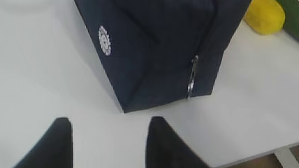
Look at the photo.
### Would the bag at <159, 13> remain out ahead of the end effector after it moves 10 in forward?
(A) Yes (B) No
B

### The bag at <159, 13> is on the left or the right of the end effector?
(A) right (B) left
A

